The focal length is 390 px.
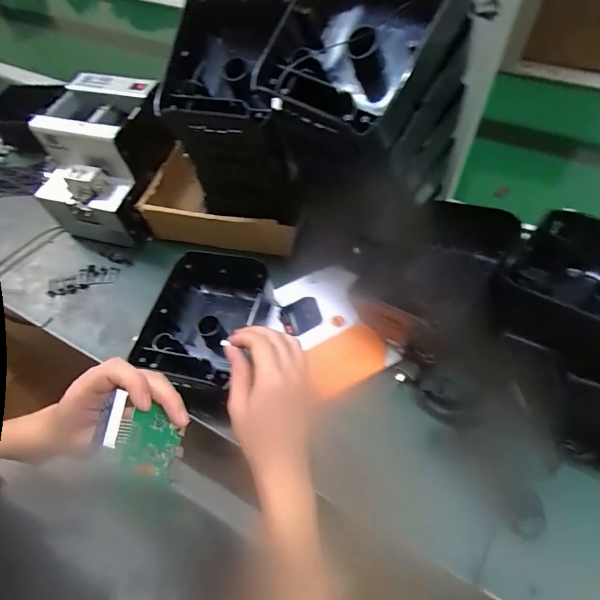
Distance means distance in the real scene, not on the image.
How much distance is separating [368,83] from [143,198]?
31.9 centimetres

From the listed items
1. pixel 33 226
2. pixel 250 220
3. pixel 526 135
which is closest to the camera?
pixel 250 220

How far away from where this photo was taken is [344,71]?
0.34 meters

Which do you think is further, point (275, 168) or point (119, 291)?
point (119, 291)

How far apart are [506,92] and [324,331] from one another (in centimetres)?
59.7

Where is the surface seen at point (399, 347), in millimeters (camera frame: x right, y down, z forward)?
(113, 54, 440)

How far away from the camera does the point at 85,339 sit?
0.49 meters

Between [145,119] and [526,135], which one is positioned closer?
[145,119]

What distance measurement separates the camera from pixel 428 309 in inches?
17.39

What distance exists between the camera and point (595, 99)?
70.3cm

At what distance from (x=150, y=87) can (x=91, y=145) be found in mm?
109

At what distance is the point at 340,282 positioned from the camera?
19.13 inches

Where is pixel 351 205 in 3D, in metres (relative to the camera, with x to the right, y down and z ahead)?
(0.061, -0.112, 0.461)

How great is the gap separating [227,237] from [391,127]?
280 mm

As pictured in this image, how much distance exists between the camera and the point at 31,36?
3.465 ft

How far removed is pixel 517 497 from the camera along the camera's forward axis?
1.145 feet

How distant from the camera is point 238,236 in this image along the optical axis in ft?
1.68

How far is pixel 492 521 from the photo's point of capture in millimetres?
344

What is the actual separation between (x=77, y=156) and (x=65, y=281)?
6.63 inches

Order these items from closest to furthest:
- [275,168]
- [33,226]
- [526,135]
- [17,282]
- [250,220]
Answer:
[275,168], [250,220], [17,282], [33,226], [526,135]

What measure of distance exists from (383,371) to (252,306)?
17.5 centimetres

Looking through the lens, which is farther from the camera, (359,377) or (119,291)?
(119,291)

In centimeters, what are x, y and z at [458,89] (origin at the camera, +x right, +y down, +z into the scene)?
(15.0, -20.0, 36.8)
